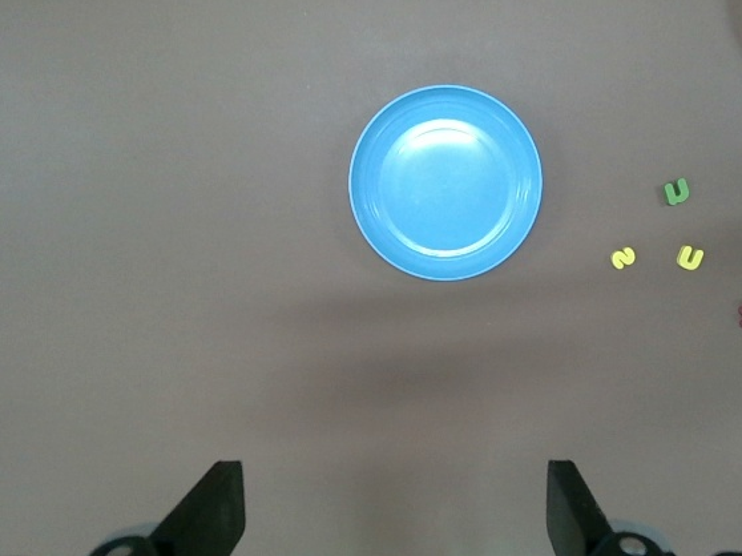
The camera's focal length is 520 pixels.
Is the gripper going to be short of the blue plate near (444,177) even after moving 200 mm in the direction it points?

Yes

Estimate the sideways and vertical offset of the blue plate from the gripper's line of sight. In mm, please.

Right by 26 mm / up by 133 mm

